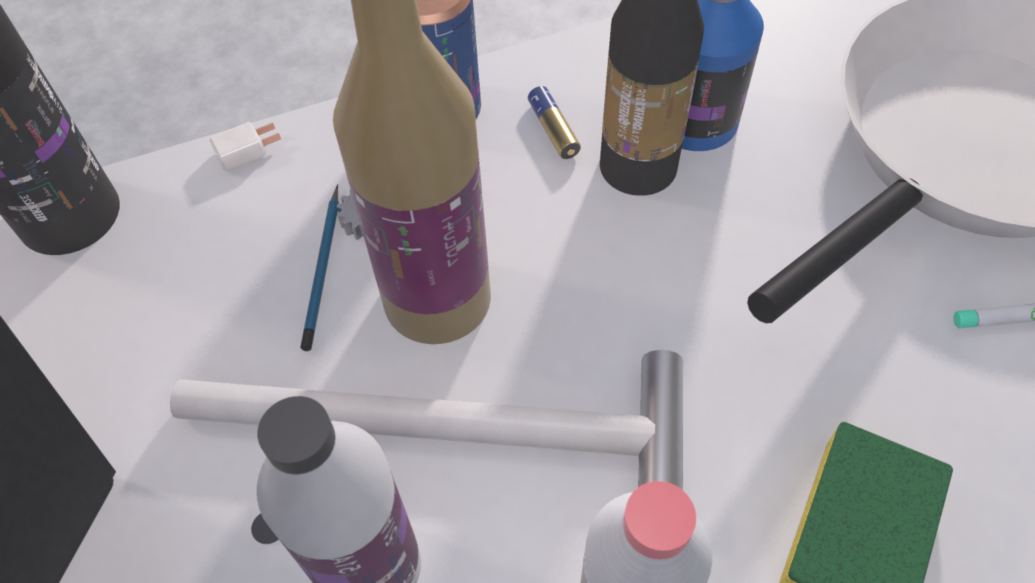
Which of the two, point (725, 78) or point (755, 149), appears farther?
point (755, 149)

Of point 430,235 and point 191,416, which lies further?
point 191,416

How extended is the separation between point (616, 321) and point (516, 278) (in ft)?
0.26

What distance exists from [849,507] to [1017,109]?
390mm

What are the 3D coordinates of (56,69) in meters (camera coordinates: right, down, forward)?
(-0.981, -0.471, 1.963)

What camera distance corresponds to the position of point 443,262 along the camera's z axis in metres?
0.55

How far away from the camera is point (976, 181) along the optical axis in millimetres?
689

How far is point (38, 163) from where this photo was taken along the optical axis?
1.987ft

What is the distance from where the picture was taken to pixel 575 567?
0.55 meters

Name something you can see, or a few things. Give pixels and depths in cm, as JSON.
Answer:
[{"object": "pen", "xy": [320, 273], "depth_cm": 65.4}, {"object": "battery", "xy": [554, 123], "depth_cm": 71.2}]

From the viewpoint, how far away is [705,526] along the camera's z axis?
55.8 cm

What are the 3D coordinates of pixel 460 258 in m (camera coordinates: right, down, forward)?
(-0.035, -0.020, 0.557)

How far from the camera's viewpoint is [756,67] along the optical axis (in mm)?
763

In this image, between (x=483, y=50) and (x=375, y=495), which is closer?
(x=375, y=495)

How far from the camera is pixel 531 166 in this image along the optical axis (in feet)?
2.34

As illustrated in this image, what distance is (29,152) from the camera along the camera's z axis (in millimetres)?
596

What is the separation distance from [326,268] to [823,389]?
351 mm

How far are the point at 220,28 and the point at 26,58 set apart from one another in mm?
1548
